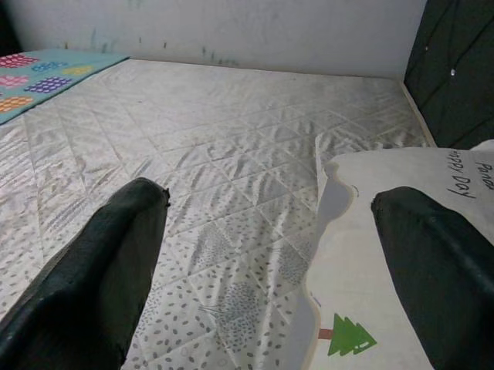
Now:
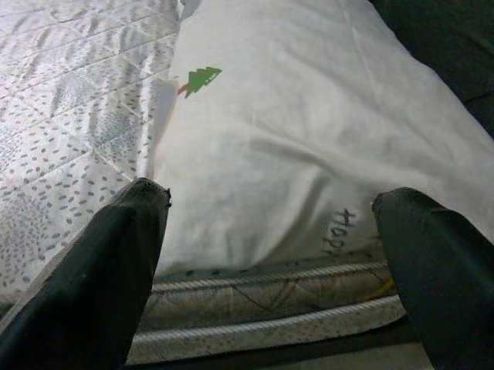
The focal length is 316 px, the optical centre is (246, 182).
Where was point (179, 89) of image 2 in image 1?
[321, 330]
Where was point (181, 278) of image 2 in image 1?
out of view
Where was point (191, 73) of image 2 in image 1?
[336, 317]
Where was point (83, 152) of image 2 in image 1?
[208, 330]
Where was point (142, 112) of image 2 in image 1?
[268, 287]
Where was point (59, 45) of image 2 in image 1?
[208, 188]
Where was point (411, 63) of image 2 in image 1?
out of view
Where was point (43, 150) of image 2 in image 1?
[175, 318]
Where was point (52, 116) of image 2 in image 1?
[189, 274]
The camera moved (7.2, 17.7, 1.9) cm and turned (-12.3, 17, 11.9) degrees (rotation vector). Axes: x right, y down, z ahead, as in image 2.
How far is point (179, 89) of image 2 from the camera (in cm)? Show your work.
Same point in image 1: (321, 330)
Lens distortion: small
Without the rotation = (321, 330) rotated by (12.3, -17, -11.9) degrees = (244, 243)
Shift in y = 243 - 89 = 154 px
Pixels from centre = 243 - 182 = 61 px
Depth = (focal length · move down - pixels from centre · move ahead) / shift = (316 · 17.7 - 61 · 1.9) / 154 = (5593.2 - 115.9) / 154 = 5477.3 / 154 = 35.6 cm
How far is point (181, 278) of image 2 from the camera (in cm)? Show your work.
Same point in image 1: out of view, so can't triangulate
Depth by eye ≈ 31.9 cm
